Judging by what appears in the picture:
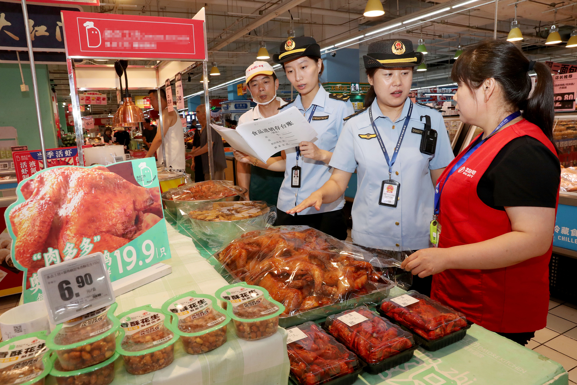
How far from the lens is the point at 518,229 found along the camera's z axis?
4.15 ft

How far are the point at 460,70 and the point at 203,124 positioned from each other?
5958mm

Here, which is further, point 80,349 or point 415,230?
point 415,230

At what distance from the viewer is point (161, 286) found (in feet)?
4.11

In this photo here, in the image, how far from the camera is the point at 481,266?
4.33 ft

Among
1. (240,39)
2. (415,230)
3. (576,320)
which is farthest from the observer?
(240,39)

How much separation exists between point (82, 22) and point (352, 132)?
5.93 feet

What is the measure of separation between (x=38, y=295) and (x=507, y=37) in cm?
1528

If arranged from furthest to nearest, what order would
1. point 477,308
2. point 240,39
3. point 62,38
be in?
point 240,39
point 62,38
point 477,308

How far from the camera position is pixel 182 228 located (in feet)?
6.88

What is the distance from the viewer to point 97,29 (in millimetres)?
2314

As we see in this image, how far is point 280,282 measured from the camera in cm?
125

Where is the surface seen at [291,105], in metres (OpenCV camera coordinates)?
(0.02, -0.69, 2.84)

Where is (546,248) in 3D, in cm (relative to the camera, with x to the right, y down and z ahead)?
(91, 20, 127)

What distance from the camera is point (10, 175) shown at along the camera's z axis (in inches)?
199

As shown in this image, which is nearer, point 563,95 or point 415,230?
point 415,230

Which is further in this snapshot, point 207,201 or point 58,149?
point 58,149

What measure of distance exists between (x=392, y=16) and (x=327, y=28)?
3.02m

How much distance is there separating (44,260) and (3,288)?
4058 millimetres

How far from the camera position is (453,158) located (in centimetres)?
188

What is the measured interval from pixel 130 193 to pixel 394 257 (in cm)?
128

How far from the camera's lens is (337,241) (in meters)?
1.59

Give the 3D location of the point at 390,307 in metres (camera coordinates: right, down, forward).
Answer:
(0.34, 0.39, 1.21)
